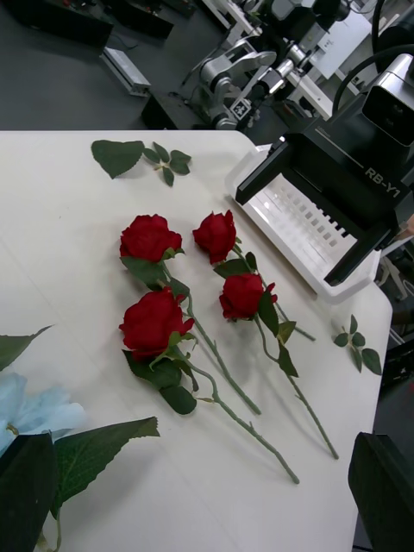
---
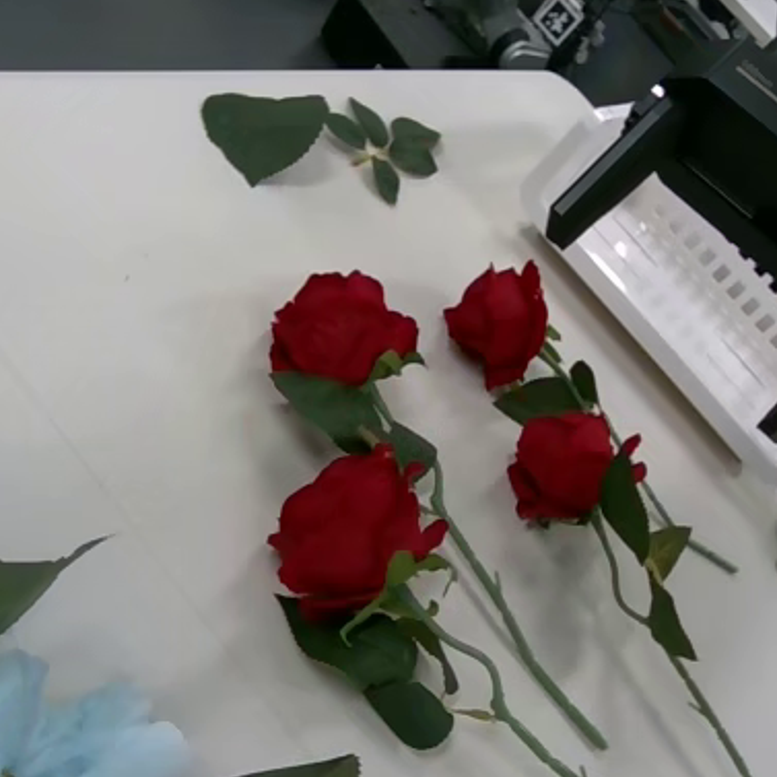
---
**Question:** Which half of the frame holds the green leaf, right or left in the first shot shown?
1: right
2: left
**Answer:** 2

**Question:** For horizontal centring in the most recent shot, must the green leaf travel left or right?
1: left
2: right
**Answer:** 2

